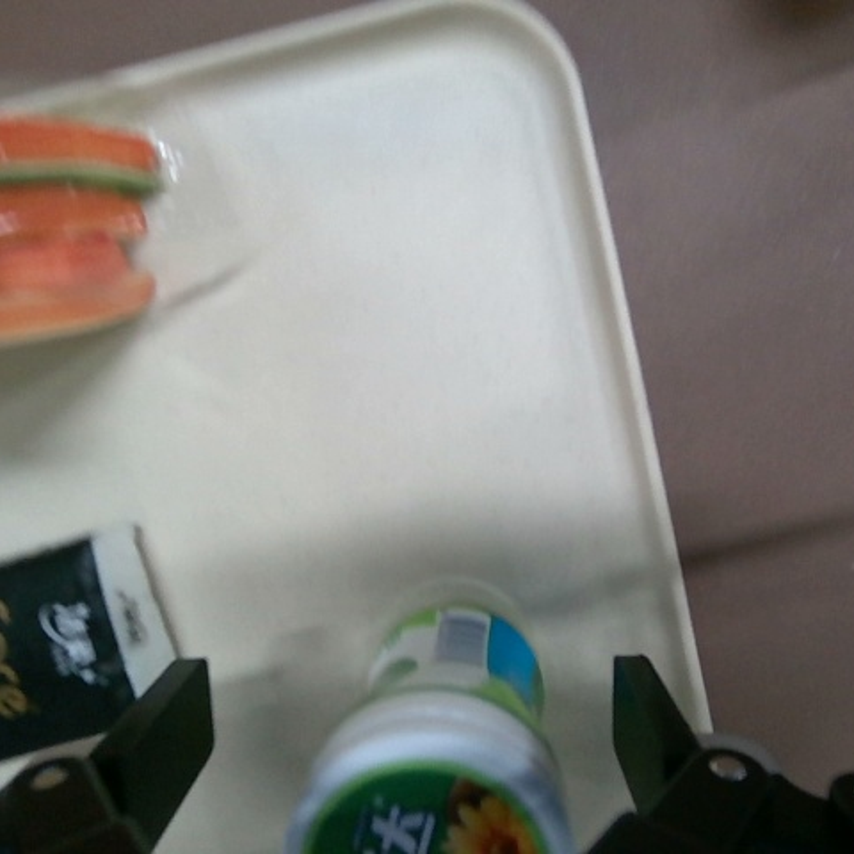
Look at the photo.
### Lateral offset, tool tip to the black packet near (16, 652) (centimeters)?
10.8 to the left

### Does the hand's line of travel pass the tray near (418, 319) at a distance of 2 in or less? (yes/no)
no

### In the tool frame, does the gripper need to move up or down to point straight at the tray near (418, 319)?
up

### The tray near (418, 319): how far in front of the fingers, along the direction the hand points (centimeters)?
5.4

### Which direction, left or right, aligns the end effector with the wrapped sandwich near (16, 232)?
left

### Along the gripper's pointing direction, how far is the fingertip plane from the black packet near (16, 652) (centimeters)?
2.4

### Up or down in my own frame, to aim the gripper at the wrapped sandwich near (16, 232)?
up

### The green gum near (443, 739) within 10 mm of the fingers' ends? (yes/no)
no

